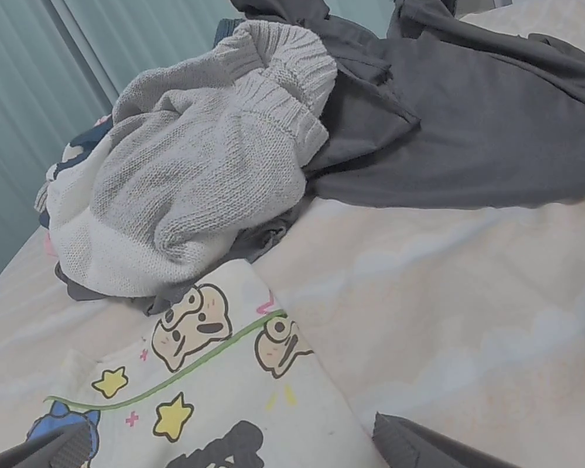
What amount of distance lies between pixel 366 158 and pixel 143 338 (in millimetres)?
202

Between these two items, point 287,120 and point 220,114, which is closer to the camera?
point 287,120

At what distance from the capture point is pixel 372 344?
0.407ft

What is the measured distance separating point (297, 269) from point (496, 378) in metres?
0.115

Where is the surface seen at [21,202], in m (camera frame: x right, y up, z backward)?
(-1.295, 0.200, -1.115)

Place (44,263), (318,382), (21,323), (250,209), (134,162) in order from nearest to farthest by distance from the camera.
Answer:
(318,382), (250,209), (134,162), (21,323), (44,263)

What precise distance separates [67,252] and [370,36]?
31.3cm

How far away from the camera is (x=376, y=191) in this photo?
0.712ft

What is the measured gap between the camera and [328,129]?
238 millimetres

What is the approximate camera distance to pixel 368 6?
122.6 centimetres

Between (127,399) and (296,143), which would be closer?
(127,399)

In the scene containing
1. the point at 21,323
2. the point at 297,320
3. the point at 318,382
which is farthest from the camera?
the point at 21,323

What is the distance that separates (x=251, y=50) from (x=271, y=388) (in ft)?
0.782

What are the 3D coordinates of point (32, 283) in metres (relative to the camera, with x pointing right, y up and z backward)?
(-0.375, -0.064, -0.335)

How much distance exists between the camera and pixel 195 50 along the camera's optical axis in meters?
1.100

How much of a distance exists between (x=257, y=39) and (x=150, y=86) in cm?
10.7

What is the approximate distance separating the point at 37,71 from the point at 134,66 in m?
0.428

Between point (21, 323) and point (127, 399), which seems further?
point (21, 323)

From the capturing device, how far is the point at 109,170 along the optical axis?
19.8 cm

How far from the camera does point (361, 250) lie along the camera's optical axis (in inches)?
7.02

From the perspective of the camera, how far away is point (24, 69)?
88.0 cm

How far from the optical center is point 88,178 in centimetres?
20.1

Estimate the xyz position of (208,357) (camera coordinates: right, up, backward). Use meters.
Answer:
(-0.042, -0.063, -0.142)
